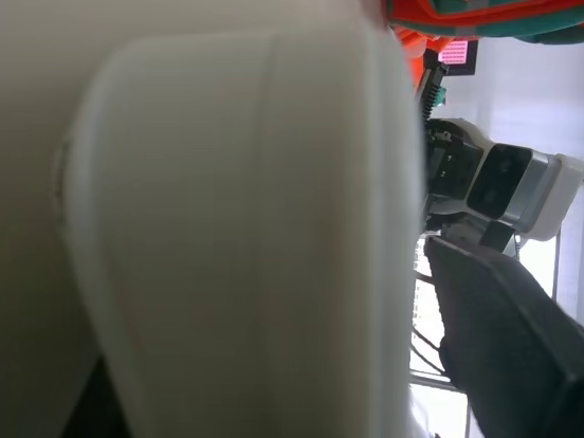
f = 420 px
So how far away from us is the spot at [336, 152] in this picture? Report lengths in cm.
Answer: That's 5.7 cm.
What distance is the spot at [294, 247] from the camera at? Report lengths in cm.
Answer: 5.7 cm.
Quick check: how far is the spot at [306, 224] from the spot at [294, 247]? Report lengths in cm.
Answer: I get 0.3 cm.
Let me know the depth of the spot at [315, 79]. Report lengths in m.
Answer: It's 0.061 m away.
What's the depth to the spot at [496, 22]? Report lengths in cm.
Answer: 30.3 cm, roughly.
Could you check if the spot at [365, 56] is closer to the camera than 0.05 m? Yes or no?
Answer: no
